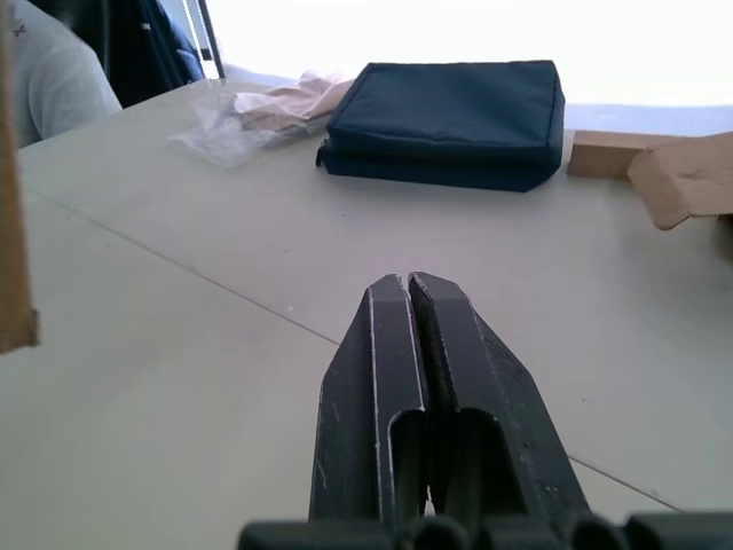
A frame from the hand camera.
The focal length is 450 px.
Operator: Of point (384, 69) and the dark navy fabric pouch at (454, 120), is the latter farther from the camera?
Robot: nope
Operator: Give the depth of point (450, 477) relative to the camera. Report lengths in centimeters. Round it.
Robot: 6cm
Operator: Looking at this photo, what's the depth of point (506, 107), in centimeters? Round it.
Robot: 46cm
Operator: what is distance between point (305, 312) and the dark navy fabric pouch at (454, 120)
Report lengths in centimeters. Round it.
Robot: 26cm
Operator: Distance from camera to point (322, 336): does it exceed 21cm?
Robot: yep
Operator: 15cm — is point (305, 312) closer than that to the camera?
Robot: nope
